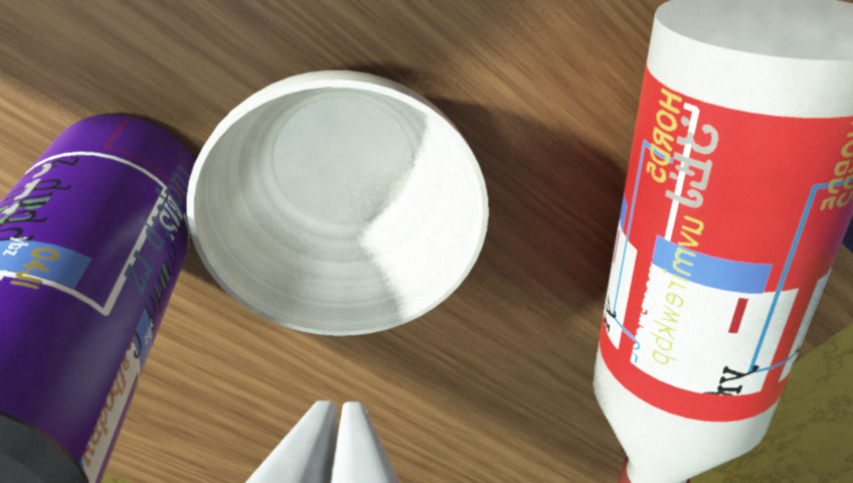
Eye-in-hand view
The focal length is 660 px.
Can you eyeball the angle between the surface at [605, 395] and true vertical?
About 9 deg.
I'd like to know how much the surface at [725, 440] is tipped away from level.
About 1 deg.
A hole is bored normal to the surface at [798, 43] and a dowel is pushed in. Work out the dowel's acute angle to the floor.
About 0 deg.
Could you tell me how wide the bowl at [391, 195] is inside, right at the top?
About 3.4 inches.
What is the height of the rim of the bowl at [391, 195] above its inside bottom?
About 1.6 inches.
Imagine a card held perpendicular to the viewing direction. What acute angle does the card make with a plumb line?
About 56 deg.
